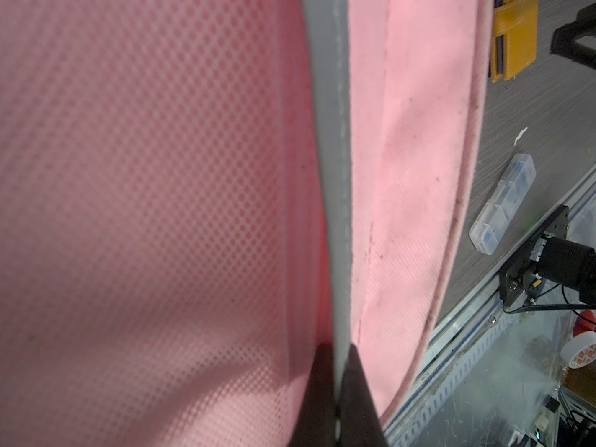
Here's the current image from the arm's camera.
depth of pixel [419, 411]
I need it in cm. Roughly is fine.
35 centimeters
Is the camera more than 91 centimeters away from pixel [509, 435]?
No
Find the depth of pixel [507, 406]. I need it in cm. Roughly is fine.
52 centimeters
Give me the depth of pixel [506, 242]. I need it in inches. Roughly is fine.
14 inches
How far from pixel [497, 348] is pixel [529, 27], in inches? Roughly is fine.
17 inches
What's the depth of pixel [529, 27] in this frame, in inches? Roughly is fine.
9 inches
